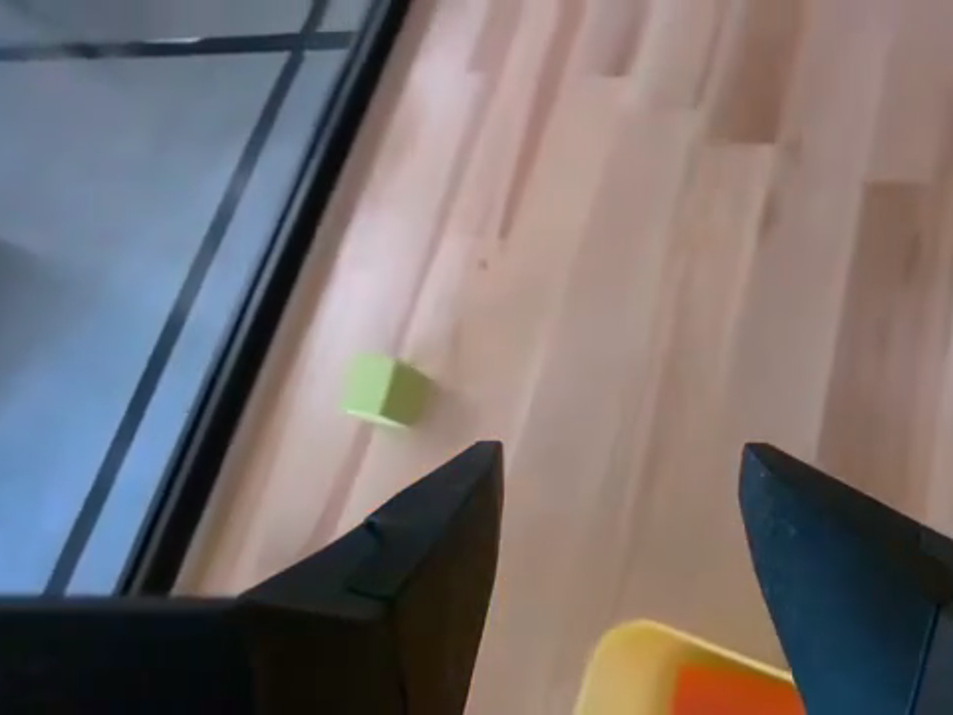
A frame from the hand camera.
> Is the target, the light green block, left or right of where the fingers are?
left
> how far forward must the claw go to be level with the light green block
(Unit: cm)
about 20.8 cm
